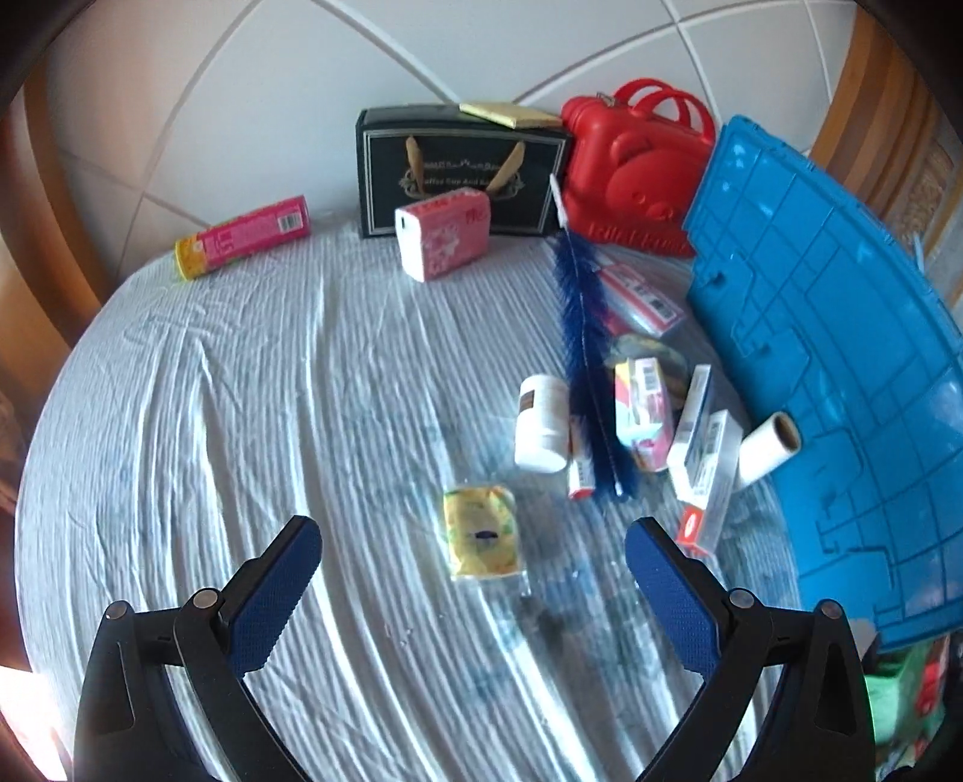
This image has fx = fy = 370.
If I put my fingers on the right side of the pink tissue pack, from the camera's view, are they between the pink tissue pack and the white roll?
yes

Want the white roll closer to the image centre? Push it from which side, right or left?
right

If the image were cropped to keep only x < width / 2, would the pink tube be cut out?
no

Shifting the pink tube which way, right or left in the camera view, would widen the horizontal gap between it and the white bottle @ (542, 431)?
left

